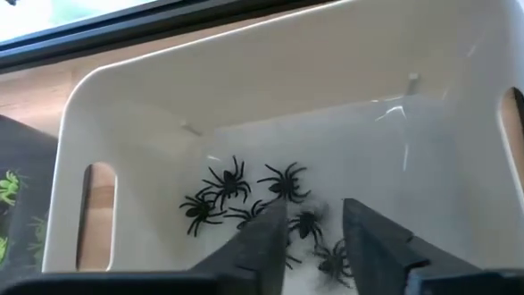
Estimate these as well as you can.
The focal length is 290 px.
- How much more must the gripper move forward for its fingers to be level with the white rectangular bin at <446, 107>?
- 2.6 inches
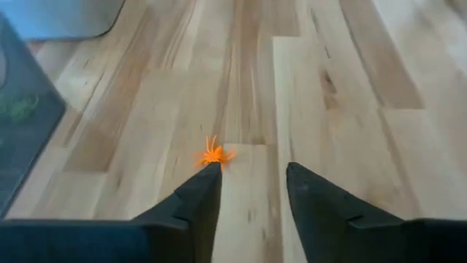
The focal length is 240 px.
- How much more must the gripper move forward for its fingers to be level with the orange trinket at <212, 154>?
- 3.0 inches
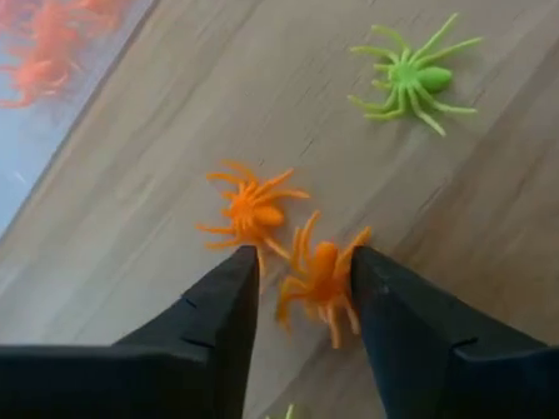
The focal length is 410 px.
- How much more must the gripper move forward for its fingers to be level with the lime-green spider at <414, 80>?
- 0.6 inches
